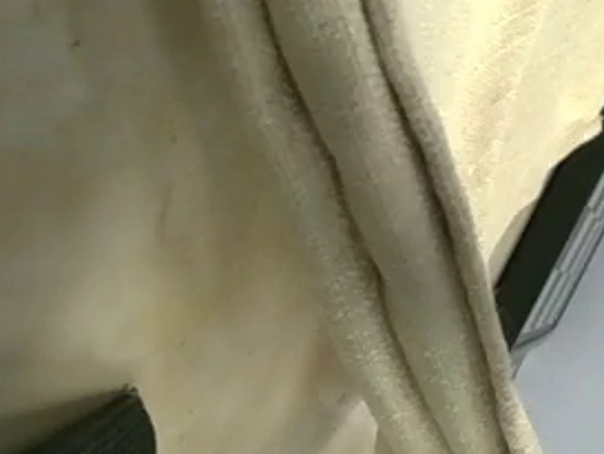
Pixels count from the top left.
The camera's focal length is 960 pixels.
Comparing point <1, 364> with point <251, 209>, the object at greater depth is point <251, 209>.
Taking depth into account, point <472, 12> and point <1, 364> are 5.0 inches apart.
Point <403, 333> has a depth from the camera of 5.4 inches.
